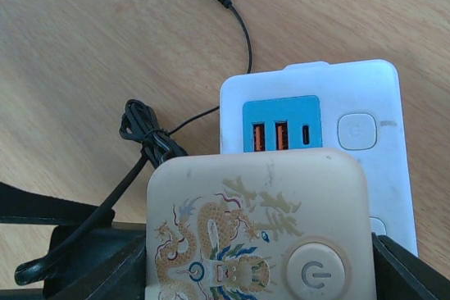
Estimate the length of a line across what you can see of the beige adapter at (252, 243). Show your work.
Real size ~ 5.4 cm
Edges: (147, 243), (370, 243)
Apparent size = 370 - 147 = 223 px
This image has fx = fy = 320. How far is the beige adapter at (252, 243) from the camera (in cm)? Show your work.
Depth = focal length * real size / apparent size = 320 * 5.4 / 223 = 7.7 cm
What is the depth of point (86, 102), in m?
0.200
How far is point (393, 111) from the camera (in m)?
0.128
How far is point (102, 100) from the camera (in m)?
0.198
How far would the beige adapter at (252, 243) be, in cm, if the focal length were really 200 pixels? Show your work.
Depth = focal length * real size / apparent size = 200 * 5.4 / 223 = 4.8 cm
